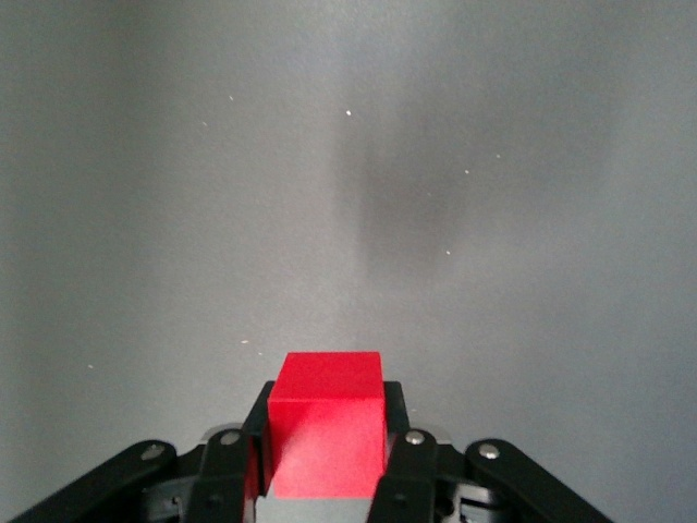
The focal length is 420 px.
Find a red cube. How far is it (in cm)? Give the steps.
Position in the image: (325, 420)
Edges: (326, 352), (326, 498)
Apparent span = 498 - 352 = 146 px
Physical span: about 4.7 cm
Depth = focal length * physical span / apparent span = 420 * 4.7 / 146 = 13.5 cm
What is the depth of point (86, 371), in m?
0.268
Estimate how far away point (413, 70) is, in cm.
21.5
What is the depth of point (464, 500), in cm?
10.3
